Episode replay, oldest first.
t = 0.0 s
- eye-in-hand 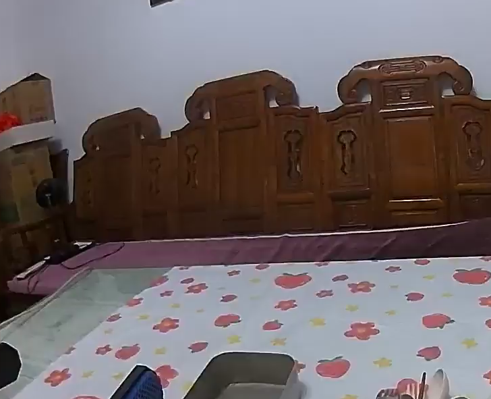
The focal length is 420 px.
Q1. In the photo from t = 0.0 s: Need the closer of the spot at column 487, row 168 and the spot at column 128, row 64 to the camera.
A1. Pretty sure it's the spot at column 487, row 168.

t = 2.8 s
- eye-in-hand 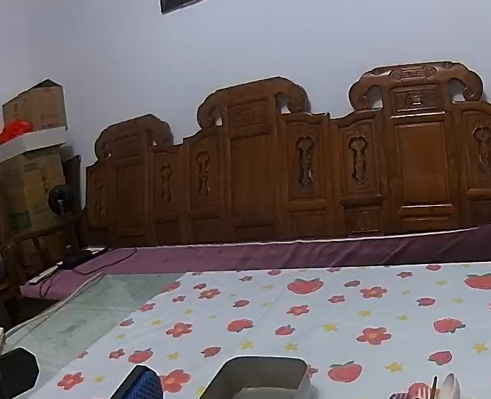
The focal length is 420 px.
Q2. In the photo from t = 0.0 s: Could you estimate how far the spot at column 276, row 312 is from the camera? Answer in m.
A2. I'd say 0.76 metres.

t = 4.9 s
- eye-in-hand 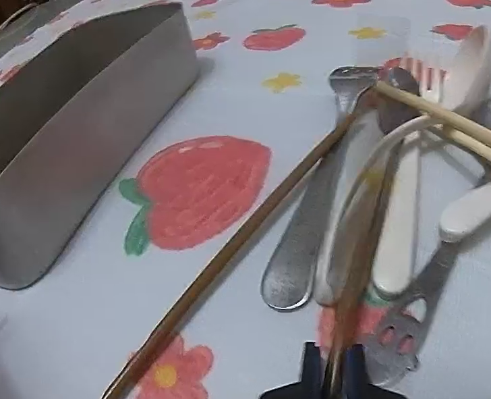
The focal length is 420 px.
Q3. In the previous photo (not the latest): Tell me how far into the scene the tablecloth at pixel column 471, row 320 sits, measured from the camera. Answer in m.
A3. Close to 0.59 metres.

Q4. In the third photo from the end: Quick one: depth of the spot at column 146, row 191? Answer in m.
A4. That's 2.00 metres.

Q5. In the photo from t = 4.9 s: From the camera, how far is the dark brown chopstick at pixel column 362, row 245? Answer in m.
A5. That's 0.15 metres.

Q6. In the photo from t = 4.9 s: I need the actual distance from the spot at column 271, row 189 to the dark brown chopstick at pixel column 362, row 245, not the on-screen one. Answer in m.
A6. I get 0.06 metres.

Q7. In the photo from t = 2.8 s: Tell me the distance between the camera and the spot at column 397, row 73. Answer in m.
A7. Its depth is about 1.50 metres.

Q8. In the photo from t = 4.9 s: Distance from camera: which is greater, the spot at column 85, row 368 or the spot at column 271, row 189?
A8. The spot at column 271, row 189 lies farther out.

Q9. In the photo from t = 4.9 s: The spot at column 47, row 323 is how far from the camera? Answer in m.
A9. 0.17 metres.

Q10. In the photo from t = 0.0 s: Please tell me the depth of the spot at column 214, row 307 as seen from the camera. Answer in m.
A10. Roughly 0.83 metres.

